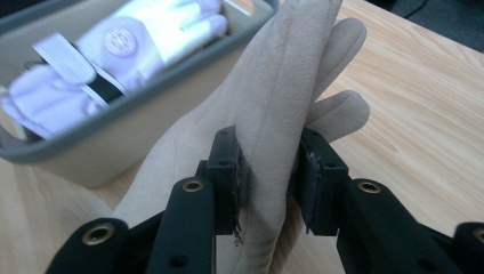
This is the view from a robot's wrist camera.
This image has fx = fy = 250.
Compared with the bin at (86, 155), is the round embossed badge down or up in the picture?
up
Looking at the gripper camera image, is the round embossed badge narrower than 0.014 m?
no
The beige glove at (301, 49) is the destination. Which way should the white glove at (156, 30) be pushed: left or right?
right
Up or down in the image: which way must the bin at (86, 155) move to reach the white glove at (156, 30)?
up
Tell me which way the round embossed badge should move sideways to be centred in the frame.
right
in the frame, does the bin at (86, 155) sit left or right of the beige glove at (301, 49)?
left
